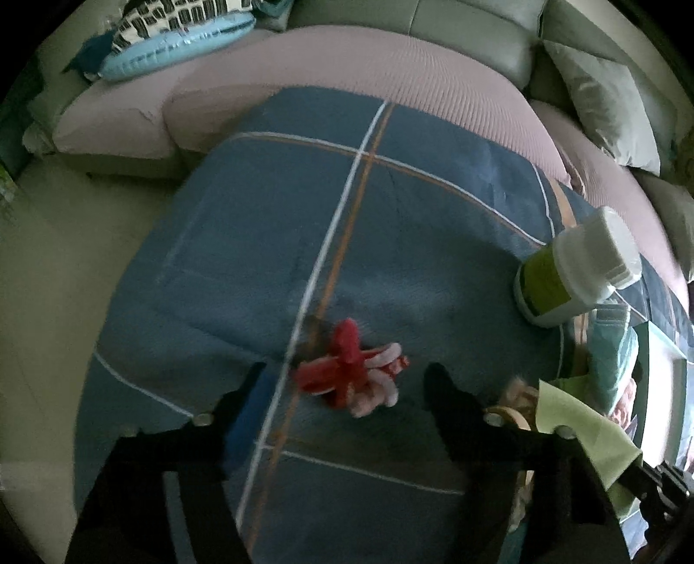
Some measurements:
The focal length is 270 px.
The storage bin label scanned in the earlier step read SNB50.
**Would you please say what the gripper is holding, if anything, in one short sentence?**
The gripper isn't holding anything; its jaws are open.

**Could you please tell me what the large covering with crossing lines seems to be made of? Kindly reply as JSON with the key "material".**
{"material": "fabric"}

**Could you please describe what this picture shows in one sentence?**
An open black gripper is above a dark blue cloth with white and tan lines, where a small soft red and pink item lies, with a bottle and other items to the right and a sofa behind.

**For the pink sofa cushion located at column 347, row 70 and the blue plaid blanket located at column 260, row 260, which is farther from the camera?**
pink sofa cushion

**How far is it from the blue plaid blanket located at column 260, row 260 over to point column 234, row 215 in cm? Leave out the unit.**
4.0

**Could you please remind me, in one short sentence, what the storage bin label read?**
The storage bin label read SNB50.

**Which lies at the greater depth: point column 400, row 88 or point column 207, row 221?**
point column 400, row 88

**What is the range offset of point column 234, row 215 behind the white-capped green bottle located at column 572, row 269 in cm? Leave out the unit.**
4.1

